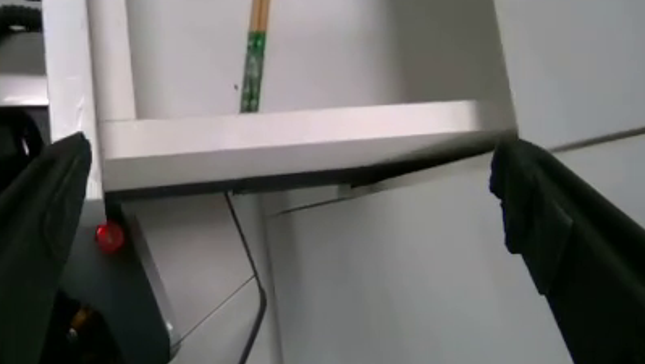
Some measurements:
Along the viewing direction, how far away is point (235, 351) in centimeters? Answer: roughly 50.5 cm
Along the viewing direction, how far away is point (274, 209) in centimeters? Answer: roughly 65.0 cm
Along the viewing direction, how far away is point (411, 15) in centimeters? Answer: roughly 44.1 cm
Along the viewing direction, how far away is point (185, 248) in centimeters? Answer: roughly 50.0 cm
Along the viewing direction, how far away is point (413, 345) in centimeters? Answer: roughly 37.8 cm
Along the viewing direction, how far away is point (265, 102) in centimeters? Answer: roughly 39.1 cm
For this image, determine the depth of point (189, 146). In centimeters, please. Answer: roughly 24.3 cm
